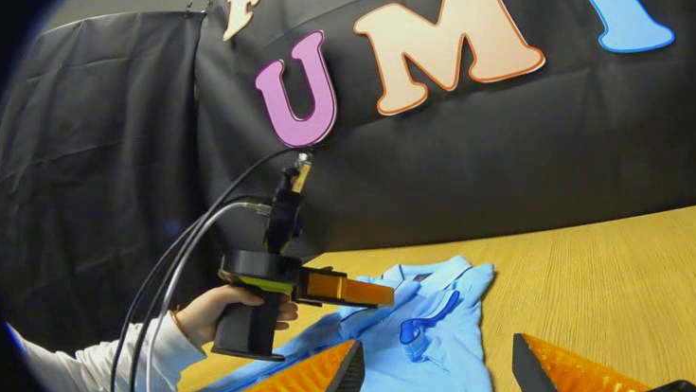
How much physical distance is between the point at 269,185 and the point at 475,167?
58.5 centimetres

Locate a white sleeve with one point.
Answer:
[95, 374]

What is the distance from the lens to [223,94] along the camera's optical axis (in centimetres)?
90.4

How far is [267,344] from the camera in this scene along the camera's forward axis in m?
0.27

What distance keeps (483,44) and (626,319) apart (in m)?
0.57

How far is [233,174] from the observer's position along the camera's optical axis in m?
0.96

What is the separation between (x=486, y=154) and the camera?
525 mm

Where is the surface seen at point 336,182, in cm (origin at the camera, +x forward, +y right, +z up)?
(74.7, -2.9, 3.8)

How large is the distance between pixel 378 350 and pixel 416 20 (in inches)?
26.84

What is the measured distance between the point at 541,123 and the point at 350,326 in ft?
1.62

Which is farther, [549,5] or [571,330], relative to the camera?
[549,5]

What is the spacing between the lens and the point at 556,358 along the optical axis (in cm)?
8.8

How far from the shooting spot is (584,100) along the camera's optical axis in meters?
0.39

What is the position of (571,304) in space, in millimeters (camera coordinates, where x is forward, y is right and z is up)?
(248, 241, -140)

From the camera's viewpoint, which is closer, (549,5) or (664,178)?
(664,178)

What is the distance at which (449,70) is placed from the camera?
20.71 inches

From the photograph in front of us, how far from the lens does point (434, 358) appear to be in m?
0.26

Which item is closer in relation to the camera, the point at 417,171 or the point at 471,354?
the point at 471,354
